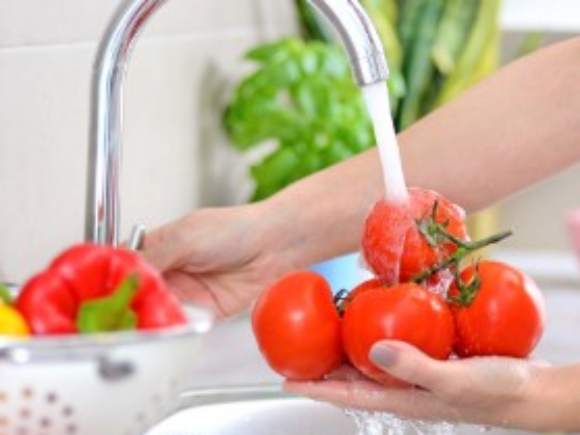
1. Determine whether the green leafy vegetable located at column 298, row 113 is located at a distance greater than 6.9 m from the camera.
No
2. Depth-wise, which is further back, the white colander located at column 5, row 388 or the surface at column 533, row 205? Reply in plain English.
Probably the surface at column 533, row 205.
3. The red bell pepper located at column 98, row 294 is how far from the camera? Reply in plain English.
1.82 m or so.
